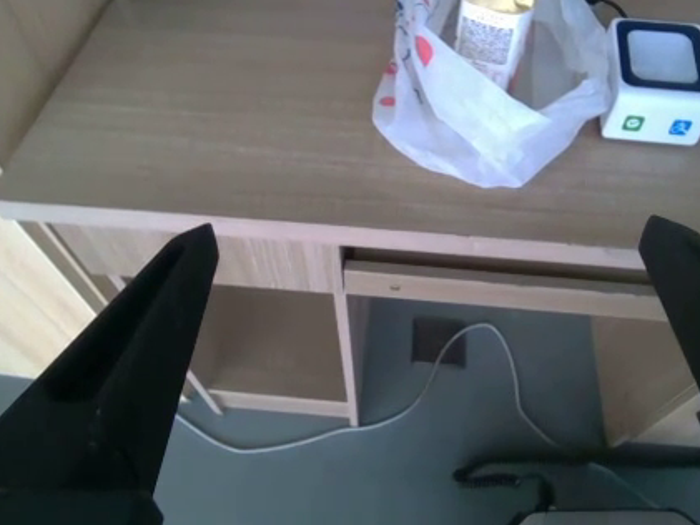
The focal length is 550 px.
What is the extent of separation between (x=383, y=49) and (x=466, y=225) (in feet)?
0.85

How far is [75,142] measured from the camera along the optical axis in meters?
0.53

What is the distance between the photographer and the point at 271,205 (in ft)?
1.59

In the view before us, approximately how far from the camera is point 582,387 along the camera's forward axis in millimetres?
1095

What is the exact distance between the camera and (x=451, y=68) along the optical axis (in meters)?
0.44

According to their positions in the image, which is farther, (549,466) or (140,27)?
(549,466)

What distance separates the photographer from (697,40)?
509mm

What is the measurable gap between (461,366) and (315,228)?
0.75 metres

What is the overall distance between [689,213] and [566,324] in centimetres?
75.9

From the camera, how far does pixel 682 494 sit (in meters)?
0.97

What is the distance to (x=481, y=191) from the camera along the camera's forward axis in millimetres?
490

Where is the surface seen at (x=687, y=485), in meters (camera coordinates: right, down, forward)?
(0.622, 0.413, 0.983)

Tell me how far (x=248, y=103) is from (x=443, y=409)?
74.5cm

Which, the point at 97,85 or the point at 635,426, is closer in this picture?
the point at 97,85

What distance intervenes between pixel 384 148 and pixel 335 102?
0.08m

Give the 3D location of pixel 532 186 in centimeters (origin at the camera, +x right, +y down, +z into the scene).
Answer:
(16.6, -6.8, 49.3)

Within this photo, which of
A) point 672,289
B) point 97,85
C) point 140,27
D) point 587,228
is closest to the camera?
point 672,289

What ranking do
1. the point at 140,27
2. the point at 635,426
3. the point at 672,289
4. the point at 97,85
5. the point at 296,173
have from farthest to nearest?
the point at 635,426 → the point at 140,27 → the point at 97,85 → the point at 296,173 → the point at 672,289

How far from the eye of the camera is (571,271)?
0.55m

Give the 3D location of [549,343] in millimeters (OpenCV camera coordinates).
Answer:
(424, 173, 1154)

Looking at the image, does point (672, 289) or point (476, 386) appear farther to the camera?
point (476, 386)

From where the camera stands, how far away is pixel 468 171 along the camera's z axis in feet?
1.51

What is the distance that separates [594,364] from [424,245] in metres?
0.81
